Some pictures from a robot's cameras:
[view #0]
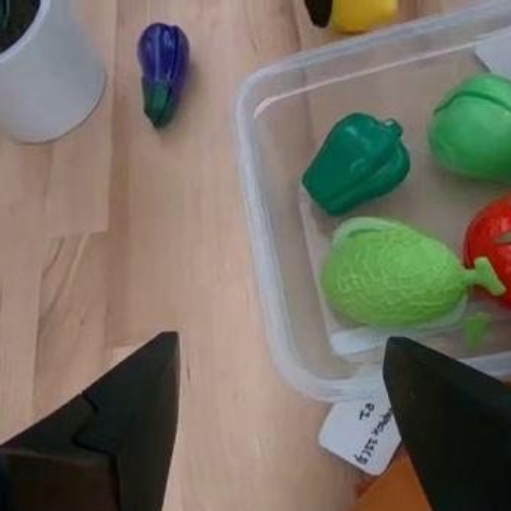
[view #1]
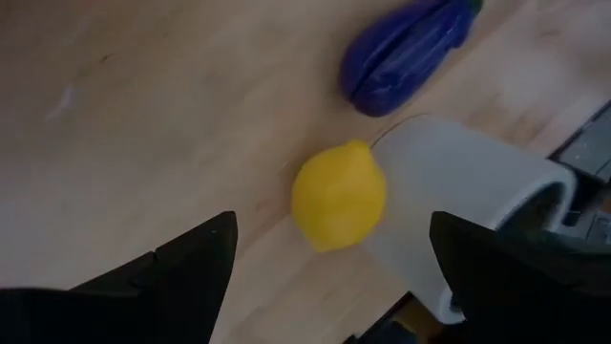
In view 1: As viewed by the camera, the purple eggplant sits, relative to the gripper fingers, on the right.
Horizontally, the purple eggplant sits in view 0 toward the left.
